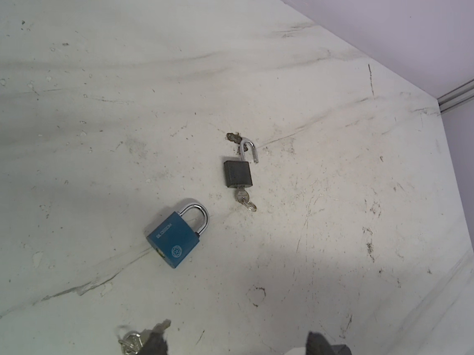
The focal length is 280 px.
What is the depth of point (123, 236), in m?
0.252
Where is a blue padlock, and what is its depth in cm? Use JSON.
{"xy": [174, 238], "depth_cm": 26.0}
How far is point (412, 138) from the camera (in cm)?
58.7
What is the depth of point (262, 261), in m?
0.320
